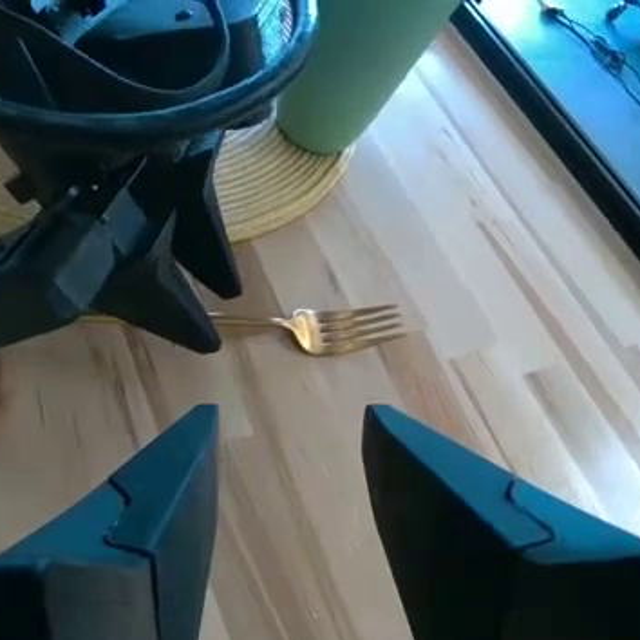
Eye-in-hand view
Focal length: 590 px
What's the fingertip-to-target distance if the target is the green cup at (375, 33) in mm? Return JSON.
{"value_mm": 267}
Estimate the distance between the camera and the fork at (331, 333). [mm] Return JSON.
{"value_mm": 317}
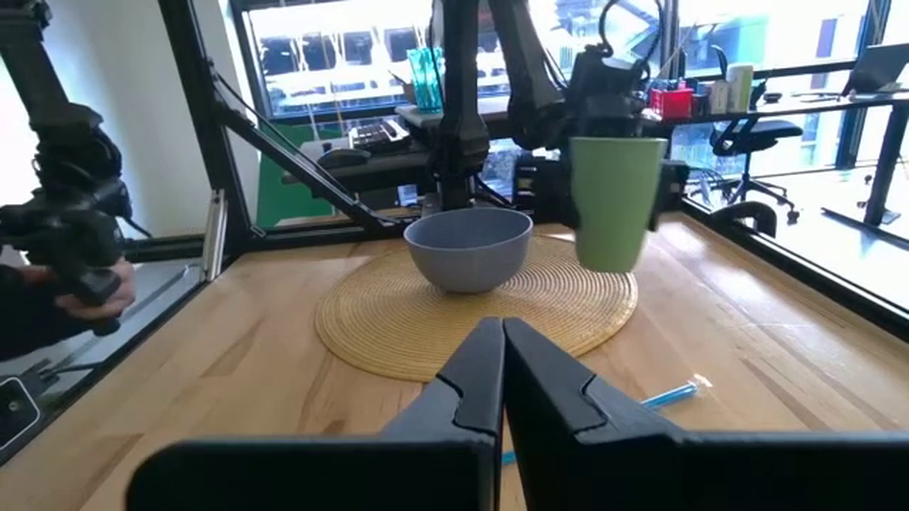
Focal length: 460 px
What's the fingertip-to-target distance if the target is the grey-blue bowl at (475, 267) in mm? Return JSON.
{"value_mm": 363}
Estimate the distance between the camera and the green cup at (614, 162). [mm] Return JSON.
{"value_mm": 393}
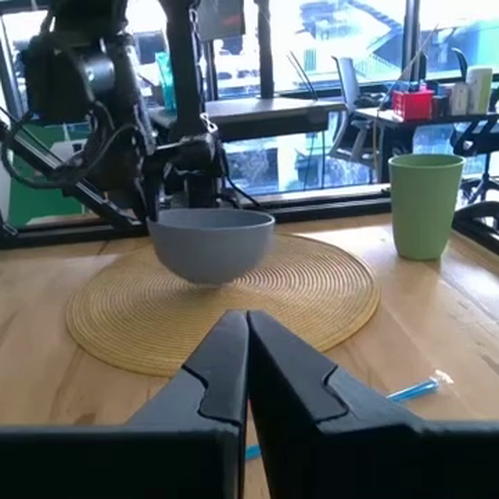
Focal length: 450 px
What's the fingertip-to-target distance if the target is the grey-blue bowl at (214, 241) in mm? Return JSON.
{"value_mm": 352}
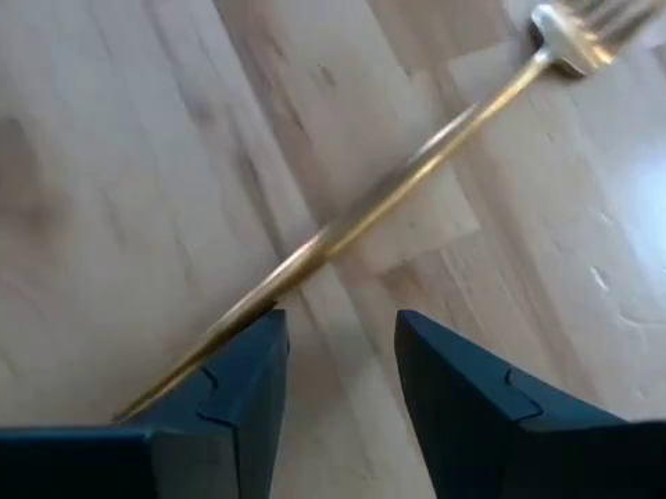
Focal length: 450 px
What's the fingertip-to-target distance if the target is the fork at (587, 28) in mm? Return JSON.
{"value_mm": 115}
